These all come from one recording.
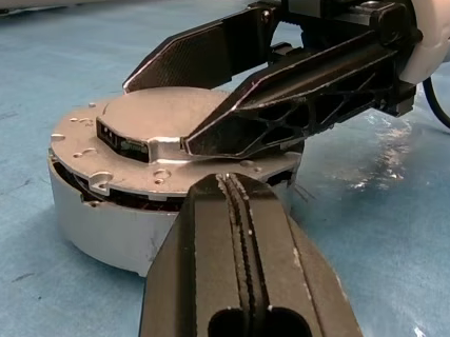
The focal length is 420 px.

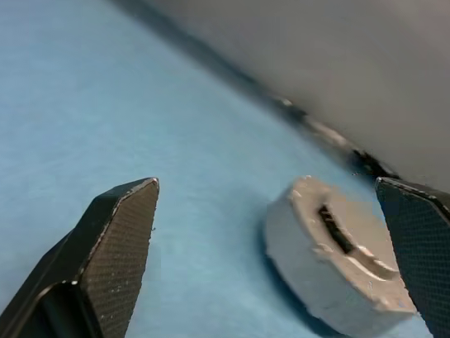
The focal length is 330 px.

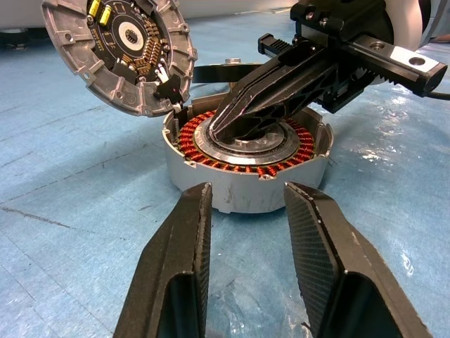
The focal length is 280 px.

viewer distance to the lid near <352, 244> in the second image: 176 millimeters
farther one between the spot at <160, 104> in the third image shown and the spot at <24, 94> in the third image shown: the spot at <24, 94> in the third image shown
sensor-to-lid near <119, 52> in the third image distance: 147 millimeters
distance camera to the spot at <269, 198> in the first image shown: 82 millimeters
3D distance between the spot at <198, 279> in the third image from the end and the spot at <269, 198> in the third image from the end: 25 millimeters
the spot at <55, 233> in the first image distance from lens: 158 millimeters
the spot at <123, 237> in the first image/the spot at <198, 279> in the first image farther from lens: the spot at <123, 237> in the first image
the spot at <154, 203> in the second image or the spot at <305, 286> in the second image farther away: the spot at <305, 286> in the second image
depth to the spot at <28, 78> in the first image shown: 340 millimeters
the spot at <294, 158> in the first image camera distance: 143 millimeters
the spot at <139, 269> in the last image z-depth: 61 millimeters
